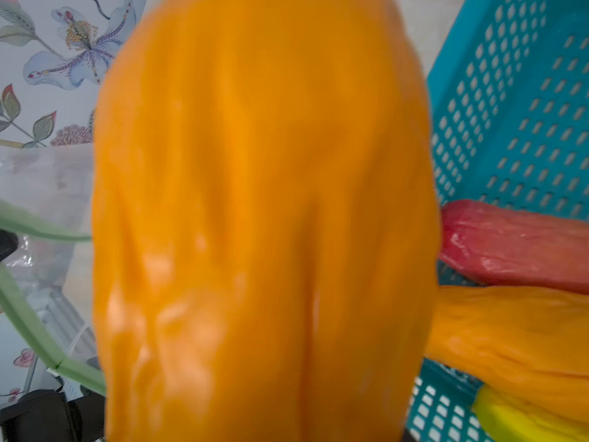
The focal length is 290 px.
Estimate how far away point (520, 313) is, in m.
0.17
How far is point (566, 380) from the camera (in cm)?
15.9
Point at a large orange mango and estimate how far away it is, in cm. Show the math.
Location: (572, 351)
Edge pixels: (558, 414), (578, 294)
Span in the image = √((578 - 558)² + (414 - 294)²) = 122 px
True span ≈ 6.3 cm
Depth = focal length × true span / span in the image = 290 × 6.3 / 122 = 15.0 cm
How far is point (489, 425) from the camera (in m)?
0.19
